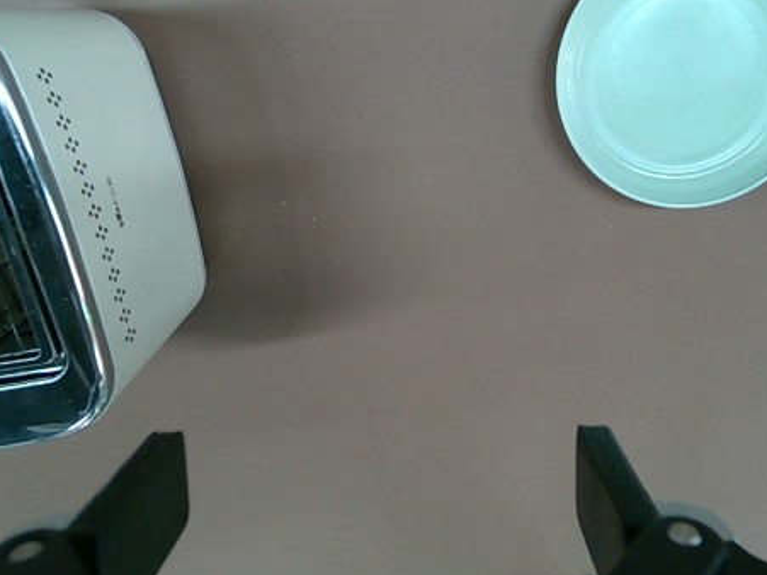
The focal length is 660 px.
In a sideways sweep starting at the far left edge of the camera view, does the gripper line up with the toaster after or before its current spot?
before
Which vertical edge of the frame is not the closest one to the toaster, left or right?
right
